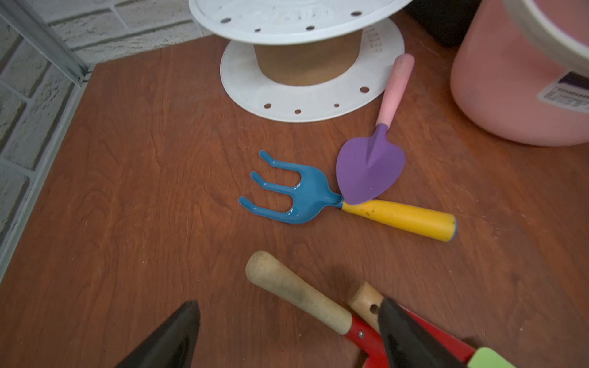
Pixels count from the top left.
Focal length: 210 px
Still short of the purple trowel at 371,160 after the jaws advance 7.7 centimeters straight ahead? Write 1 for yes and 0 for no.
1
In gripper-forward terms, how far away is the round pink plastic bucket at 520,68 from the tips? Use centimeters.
13.8
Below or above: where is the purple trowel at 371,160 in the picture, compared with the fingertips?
above
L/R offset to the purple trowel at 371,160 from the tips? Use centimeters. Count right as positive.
9.4
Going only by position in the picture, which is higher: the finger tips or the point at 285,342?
the finger tips
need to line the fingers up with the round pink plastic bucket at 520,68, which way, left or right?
right
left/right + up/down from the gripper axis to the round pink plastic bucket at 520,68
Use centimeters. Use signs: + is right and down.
19.6, -9.5
